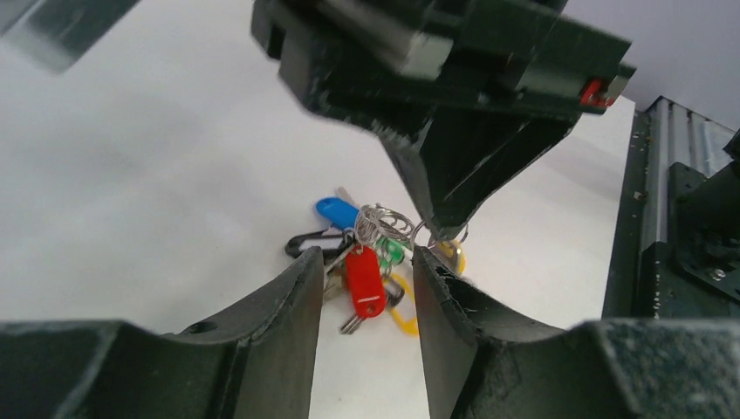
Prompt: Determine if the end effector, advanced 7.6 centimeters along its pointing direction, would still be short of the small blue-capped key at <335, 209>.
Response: yes

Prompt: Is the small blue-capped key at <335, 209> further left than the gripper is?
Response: yes

